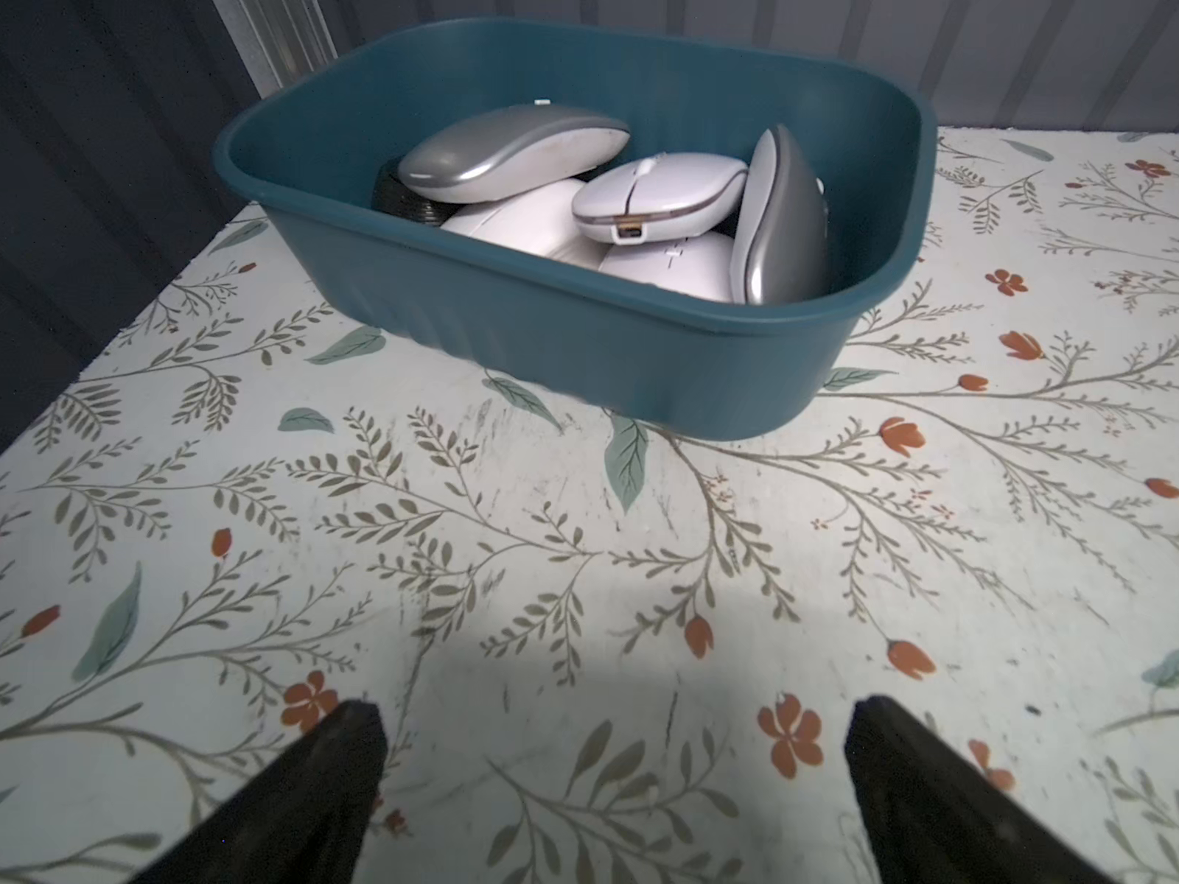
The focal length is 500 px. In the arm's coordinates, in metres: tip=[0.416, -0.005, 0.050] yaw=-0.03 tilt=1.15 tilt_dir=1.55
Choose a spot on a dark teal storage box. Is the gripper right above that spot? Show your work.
Dark teal storage box: pixel (715, 370)
Going straight down, the gripper lands at: (615, 757)
Offset right in the image: about 0.031 m
Offset up in the image: about 0.082 m
Image right, in the arm's axes = (cos(yaw), sin(yaw)) = (cos(-0.03), sin(-0.03)) = (1.000, -0.030)
Image up, in the arm's axes = (-sin(yaw), cos(yaw)) = (0.030, 1.000)
Move = offset right * image right + offset up * image up = 0.031 * (1.000, -0.030) + 0.082 * (0.030, 1.000) = (0.033, 0.081) m
Goal = tip + move = (0.416, -0.005) + (0.033, 0.081) = (0.449, 0.076) m
Distance to move = sqrt(0.033^2 + 0.081^2) = 0.087 m
Lined up (within 0.02 m)? 0.087 >= 0.02, so no
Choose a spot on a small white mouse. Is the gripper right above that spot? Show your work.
Small white mouse: pixel (665, 197)
Going straight down, the gripper lands at: (615, 757)
Offset right in the image: about 0.021 m
Offset up in the image: about 0.144 m
Image right, in the arm's axes = (cos(yaw), sin(yaw)) = (cos(-0.03), sin(-0.03)) = (1.000, -0.030)
Image up, in the arm's axes = (-sin(yaw), cos(yaw)) = (0.030, 1.000)
Move = offset right * image right + offset up * image up = 0.021 * (1.000, -0.030) + 0.144 * (0.030, 1.000) = (0.025, 0.143) m
Goal = tip + move = (0.416, -0.005) + (0.025, 0.143) = (0.441, 0.138) m
Distance to move = sqrt(0.025^2 + 0.143^2) = 0.145 m
Lined up (within 0.02 m)? 0.145 >= 0.02, so no
